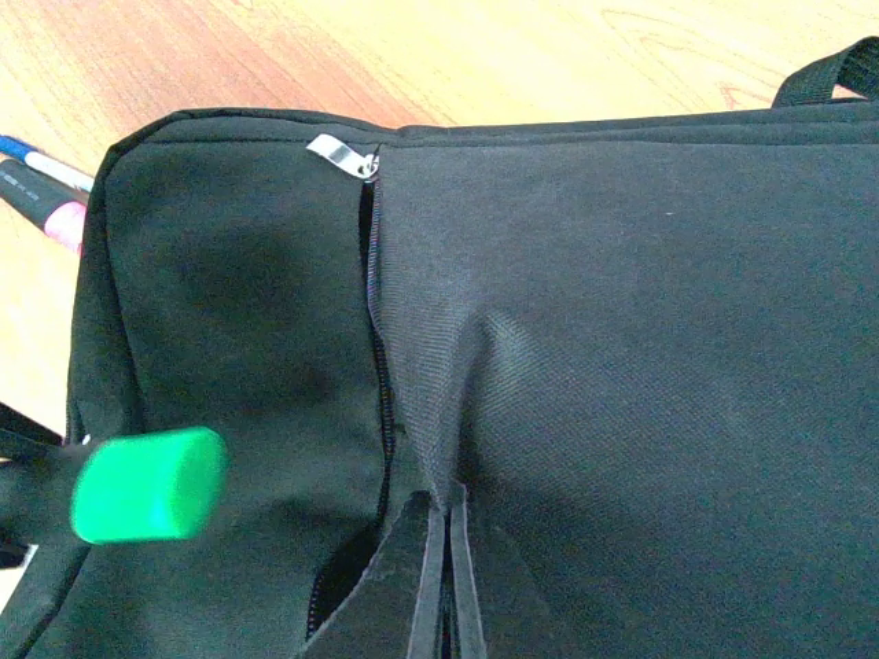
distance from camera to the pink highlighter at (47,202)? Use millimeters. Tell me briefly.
Close to 325 millimeters.
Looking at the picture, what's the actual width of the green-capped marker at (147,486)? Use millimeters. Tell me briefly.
About 36 millimeters.
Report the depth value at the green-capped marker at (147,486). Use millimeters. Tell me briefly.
I'd estimate 124 millimeters.
